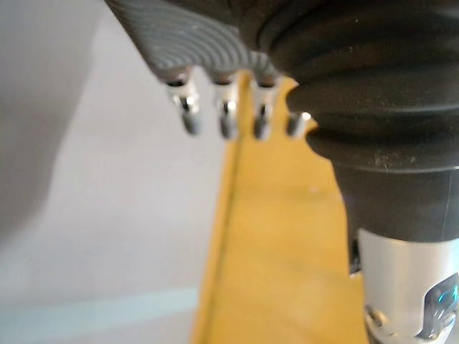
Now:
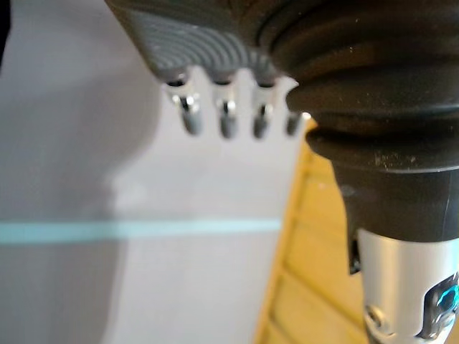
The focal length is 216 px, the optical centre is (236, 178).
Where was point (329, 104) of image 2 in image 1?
on the gripper
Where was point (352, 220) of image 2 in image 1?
on the gripper
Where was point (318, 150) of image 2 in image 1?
on the gripper
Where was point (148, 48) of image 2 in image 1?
on the gripper
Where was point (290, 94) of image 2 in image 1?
on the gripper
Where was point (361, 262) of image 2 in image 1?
on the gripper
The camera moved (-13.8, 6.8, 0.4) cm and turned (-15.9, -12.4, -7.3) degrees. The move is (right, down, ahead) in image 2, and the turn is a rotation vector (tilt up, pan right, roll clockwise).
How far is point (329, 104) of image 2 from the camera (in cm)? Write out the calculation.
Match in image 1: it moves with the camera, so can't triangulate
Depth by eye ≈ 11.1 cm
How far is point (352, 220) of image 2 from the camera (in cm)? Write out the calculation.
Match in image 1: it moves with the camera, so can't triangulate
Depth by eye ≈ 18.1 cm
